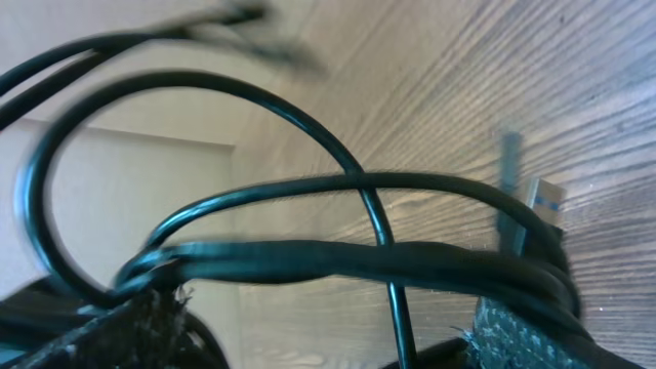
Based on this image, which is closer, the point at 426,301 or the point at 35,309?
the point at 35,309

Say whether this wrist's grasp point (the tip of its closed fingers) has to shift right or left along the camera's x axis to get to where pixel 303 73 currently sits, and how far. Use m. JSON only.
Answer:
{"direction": "left", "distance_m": 0.036}

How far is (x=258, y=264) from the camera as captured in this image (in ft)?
0.277

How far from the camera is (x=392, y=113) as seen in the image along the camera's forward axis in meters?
0.365

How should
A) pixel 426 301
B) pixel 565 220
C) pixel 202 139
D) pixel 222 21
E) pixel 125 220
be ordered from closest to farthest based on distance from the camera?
pixel 565 220 → pixel 426 301 → pixel 222 21 → pixel 125 220 → pixel 202 139

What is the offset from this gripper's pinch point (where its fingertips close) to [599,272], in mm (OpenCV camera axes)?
(163, 18, 100)

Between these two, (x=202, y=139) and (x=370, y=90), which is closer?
(x=370, y=90)

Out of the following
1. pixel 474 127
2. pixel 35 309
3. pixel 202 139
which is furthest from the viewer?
pixel 202 139

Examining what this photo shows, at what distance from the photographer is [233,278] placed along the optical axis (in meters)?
0.087

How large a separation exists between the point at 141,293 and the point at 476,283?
0.085 m

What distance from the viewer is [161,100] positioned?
2.468 feet

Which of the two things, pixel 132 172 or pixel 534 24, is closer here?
pixel 534 24

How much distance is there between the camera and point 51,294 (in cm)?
12.9

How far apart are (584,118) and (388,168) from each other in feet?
0.617

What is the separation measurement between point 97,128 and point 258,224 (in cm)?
53.1

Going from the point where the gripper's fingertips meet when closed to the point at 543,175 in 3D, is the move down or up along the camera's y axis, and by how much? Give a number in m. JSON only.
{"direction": "up", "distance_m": 0.039}

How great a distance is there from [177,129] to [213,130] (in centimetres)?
9.0

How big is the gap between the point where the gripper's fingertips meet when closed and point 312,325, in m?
0.458

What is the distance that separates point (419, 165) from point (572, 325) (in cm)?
26.0

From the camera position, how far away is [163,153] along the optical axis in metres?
0.941

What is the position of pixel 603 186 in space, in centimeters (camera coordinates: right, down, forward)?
(16.5, 0.2, 19.5)

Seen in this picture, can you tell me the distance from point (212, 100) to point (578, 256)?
0.739 m

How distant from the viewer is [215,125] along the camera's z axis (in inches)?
34.12

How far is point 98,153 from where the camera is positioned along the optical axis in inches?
34.21

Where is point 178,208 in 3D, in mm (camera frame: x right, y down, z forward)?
(-401, 71, 910)

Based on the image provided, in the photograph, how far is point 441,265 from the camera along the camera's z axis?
82 millimetres

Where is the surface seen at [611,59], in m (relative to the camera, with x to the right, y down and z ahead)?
(0.168, -0.072, 0.194)
